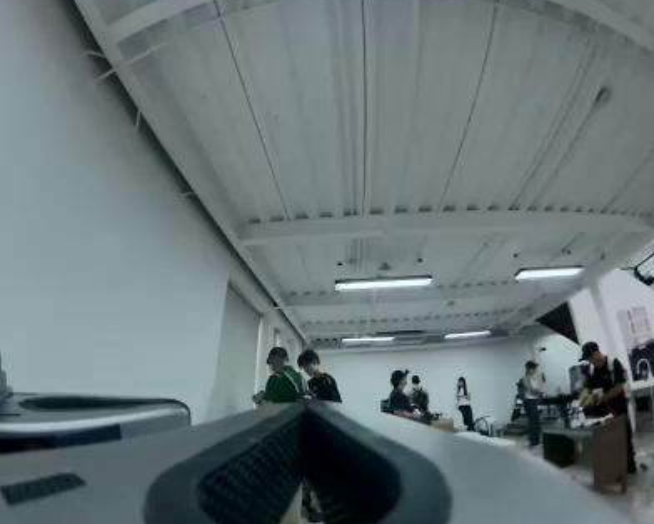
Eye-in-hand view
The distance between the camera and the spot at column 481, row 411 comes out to 448 centimeters.
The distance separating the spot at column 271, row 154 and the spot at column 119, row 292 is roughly 137 centimeters.
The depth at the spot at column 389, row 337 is 482 centimeters.
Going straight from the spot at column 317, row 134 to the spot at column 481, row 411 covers 600 centimeters.
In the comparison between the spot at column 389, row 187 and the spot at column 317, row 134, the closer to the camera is the spot at column 317, row 134.
